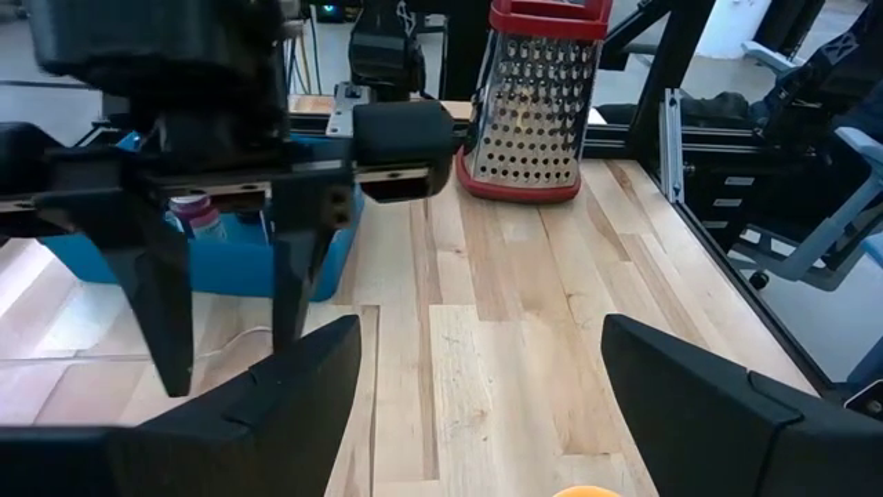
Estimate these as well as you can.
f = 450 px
If the gripper's lateral error is its position minus the red-topped metal grater's, with leftward positive in the camera view, is that error negative or positive?
positive
Which direction in the picture, right or left, would the red-topped metal grater travel if it were pushed directly toward the gripper?
left
If only the right half of the picture were kept, would the part of the blue bin at pixel (228, 256) be cropped out?
yes
